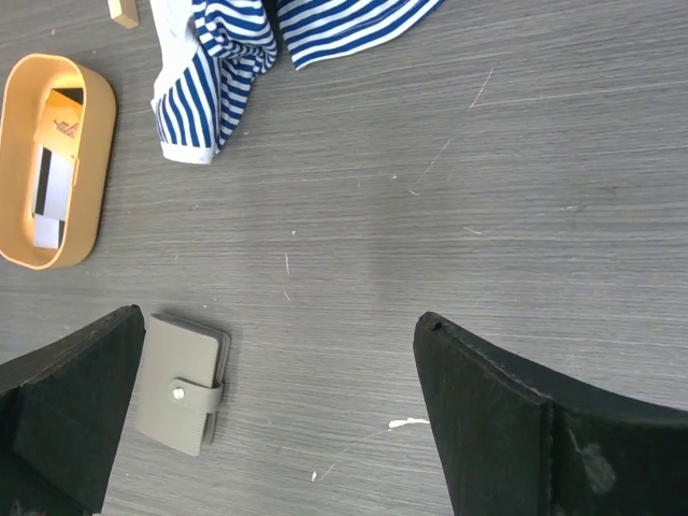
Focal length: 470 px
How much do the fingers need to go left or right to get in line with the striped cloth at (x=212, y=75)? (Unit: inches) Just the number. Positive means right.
-1.9
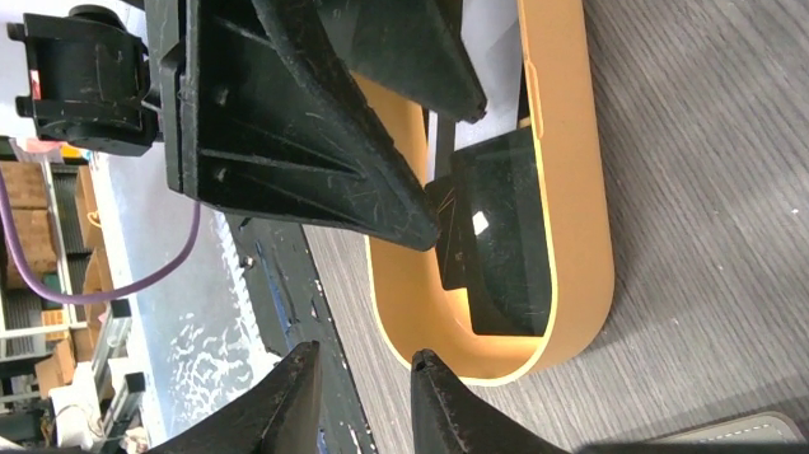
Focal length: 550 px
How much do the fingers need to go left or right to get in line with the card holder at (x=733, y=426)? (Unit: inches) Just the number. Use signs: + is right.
+4.3
